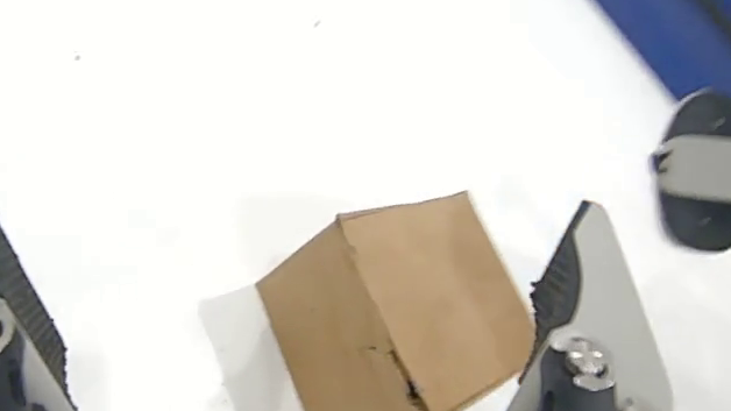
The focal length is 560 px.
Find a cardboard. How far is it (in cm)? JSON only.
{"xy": [395, 314], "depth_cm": 21.4}
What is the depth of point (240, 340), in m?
0.261
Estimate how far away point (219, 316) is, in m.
0.262
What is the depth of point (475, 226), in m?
0.256
